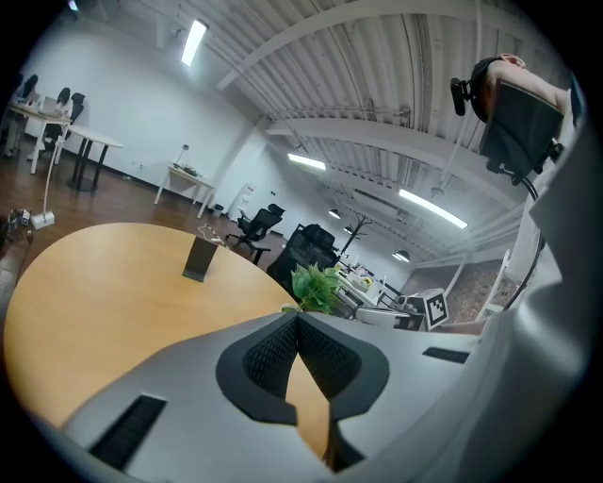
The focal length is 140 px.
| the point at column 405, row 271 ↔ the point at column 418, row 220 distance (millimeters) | 1895 |
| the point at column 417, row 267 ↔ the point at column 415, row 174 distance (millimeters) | 3666 |
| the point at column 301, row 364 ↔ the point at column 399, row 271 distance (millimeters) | 5298 |
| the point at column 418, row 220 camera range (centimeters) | 329 |
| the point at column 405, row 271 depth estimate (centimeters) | 416 |
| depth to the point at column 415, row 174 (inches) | 85 |
